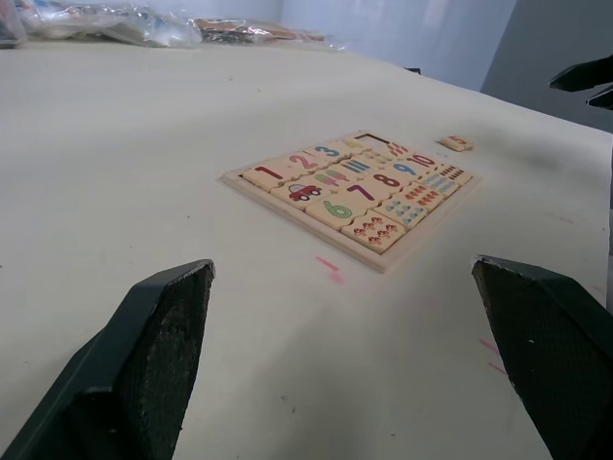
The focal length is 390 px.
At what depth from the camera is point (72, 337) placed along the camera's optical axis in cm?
14.1

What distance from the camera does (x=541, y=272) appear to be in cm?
8.1

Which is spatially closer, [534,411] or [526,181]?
[534,411]

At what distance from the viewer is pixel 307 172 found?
11.44 inches

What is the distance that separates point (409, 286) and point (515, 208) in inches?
6.62

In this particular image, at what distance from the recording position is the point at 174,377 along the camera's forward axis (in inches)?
2.92

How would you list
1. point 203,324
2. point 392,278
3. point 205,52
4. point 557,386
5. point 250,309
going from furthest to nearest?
1. point 205,52
2. point 392,278
3. point 250,309
4. point 203,324
5. point 557,386

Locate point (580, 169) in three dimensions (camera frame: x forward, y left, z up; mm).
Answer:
(441, -318, 71)

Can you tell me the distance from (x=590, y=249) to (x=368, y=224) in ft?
0.56

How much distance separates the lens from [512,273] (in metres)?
0.09

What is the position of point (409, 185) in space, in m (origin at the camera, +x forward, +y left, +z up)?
(0.306, -0.082, 0.035)

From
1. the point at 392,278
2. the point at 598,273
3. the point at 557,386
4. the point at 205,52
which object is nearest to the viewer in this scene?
the point at 557,386

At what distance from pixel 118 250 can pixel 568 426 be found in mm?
183

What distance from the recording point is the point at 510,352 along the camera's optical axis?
0.277ft

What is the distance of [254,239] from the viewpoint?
0.21 meters

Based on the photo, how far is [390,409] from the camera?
0.14m

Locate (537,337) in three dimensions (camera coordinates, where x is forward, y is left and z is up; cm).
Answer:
(7.5, -4.6, -2.1)

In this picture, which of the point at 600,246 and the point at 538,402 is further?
the point at 600,246

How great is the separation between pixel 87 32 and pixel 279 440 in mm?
584

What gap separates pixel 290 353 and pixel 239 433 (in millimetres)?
37

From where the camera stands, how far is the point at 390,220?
0.25 m

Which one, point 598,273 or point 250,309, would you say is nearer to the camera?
point 250,309

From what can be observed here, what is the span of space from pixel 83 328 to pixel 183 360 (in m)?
0.09
